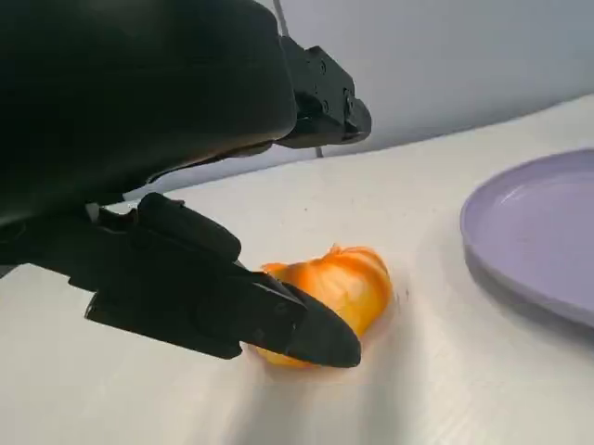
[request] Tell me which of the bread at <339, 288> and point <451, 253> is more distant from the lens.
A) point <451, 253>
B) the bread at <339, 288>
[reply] A) point <451, 253>
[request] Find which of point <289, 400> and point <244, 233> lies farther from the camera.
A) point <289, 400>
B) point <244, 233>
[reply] B) point <244, 233>
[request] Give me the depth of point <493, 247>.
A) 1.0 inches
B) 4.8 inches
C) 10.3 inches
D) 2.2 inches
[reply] C) 10.3 inches
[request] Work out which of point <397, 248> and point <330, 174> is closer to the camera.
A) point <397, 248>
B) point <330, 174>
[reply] A) point <397, 248>
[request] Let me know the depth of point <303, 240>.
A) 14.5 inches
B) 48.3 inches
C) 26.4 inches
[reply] A) 14.5 inches
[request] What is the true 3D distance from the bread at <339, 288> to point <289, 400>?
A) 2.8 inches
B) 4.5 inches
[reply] A) 2.8 inches
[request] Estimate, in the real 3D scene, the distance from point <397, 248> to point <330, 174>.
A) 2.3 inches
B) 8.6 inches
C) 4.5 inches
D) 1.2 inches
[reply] B) 8.6 inches
